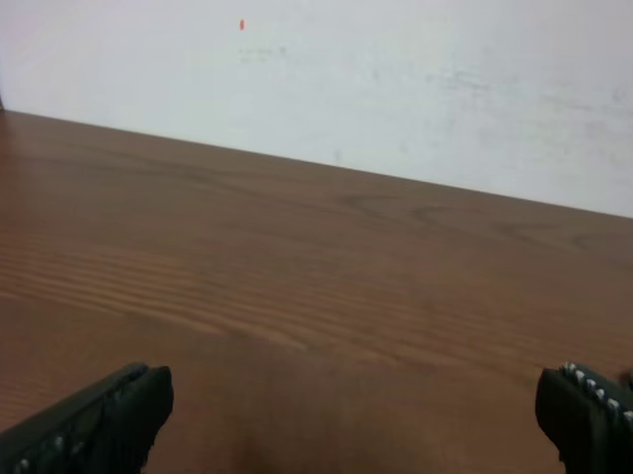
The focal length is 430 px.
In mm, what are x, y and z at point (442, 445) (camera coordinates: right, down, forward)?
(80, 132, 263)

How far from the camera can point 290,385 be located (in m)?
0.295

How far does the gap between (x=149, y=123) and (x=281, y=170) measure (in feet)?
0.697

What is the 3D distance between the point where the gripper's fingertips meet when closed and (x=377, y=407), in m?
0.208

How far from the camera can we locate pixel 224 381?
0.963ft

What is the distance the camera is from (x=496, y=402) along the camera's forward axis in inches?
11.56

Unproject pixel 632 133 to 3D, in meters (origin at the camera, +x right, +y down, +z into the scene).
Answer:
(0.417, -0.137, 0.525)

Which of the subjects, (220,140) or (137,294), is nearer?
(137,294)

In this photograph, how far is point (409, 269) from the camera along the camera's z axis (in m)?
0.422

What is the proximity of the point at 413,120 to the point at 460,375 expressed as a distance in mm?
367

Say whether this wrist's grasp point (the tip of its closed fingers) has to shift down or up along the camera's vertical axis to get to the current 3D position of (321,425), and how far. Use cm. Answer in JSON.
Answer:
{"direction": "down", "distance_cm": 8.5}

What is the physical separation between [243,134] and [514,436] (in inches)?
19.89

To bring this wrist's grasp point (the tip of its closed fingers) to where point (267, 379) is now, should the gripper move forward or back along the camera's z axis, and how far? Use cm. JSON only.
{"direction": "forward", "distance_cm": 20.2}

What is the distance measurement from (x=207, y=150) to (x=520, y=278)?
44.1cm

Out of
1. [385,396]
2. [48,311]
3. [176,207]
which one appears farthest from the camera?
[176,207]

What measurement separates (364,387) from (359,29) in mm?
430

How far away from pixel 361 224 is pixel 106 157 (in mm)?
340

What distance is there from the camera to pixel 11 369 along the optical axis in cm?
29.0

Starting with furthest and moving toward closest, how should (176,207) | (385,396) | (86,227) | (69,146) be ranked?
(69,146) → (176,207) → (86,227) → (385,396)

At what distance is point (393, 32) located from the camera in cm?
52.0

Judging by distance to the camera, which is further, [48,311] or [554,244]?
[554,244]

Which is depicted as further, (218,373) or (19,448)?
(218,373)

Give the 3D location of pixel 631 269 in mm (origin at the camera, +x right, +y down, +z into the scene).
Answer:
(366, 38, 463)

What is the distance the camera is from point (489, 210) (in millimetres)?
554

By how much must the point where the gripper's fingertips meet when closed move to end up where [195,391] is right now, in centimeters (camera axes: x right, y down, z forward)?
(-8.6, 6.7, 19.0)

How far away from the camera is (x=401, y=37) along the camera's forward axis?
521mm

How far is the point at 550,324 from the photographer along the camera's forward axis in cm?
36.9
